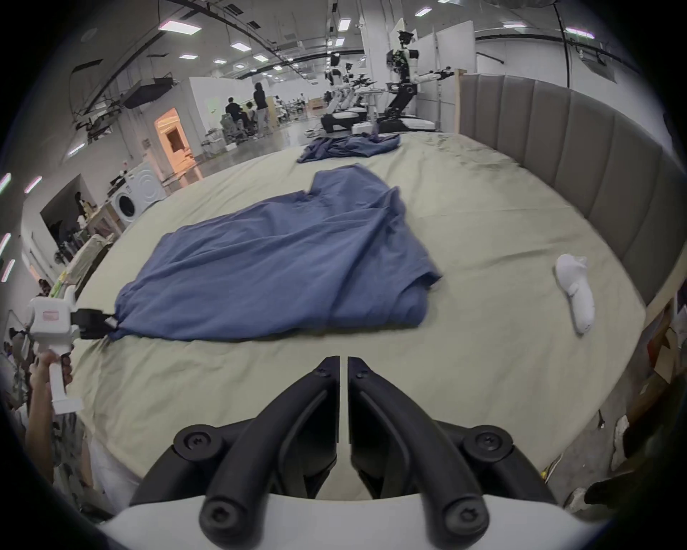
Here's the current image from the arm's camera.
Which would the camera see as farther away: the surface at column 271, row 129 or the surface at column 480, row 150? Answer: My answer is the surface at column 271, row 129.
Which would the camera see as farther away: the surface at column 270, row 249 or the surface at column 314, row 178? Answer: My answer is the surface at column 314, row 178.
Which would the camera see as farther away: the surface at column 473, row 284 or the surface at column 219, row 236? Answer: My answer is the surface at column 219, row 236.
